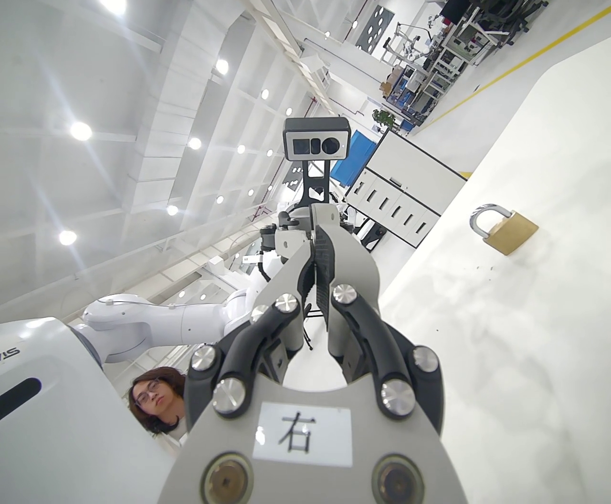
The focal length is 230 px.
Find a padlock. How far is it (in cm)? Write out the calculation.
Location: (507, 229)
Opposite edges: (488, 245), (511, 211)
Apparent size = sqrt((511 - 488)**2 + (245 - 211)**2) = 41 px
Real size ~ 4.5 cm
Distance = focal length * real size / apparent size = 230 * 4.5 / 41 = 25.2 cm
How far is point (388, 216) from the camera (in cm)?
206.0
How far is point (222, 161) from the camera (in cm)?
519.5
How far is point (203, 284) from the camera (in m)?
5.858
